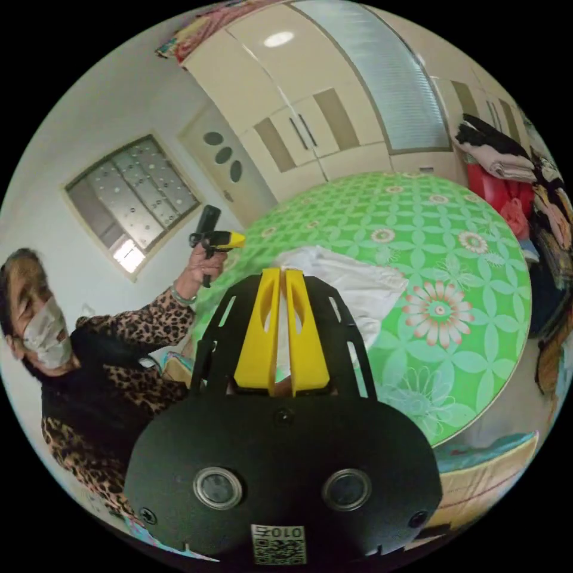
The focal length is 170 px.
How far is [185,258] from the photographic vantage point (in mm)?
1539

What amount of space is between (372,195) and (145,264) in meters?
1.789

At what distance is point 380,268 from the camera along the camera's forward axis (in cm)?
28.3

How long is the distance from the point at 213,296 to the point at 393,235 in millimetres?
528

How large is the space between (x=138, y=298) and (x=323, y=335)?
1757mm

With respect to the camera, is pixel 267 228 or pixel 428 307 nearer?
pixel 428 307

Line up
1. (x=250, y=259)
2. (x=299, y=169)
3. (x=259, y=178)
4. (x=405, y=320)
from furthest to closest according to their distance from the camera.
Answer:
(x=259, y=178) → (x=299, y=169) → (x=250, y=259) → (x=405, y=320)

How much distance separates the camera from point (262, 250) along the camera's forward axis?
54.7 cm

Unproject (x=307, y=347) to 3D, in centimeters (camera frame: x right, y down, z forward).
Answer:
(0.9, 2.3, 7.1)

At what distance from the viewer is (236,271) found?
0.544 m

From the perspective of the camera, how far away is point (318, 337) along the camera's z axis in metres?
0.075

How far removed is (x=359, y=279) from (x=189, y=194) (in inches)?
81.59

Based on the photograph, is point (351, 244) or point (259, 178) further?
point (259, 178)

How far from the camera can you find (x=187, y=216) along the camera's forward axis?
1.533 m

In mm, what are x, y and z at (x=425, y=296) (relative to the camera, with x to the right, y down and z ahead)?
(215, 4, 210)

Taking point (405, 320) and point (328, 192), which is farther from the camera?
point (328, 192)

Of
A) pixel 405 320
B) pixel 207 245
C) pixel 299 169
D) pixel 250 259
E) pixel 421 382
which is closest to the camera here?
pixel 421 382

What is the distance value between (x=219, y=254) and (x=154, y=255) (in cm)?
148.6

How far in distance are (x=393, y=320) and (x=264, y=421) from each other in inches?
9.40

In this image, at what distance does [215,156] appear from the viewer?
134.0 centimetres

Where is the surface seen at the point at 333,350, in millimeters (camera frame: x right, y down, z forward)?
(21, 25, 70)

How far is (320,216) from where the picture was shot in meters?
0.519

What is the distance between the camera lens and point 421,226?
0.291 m
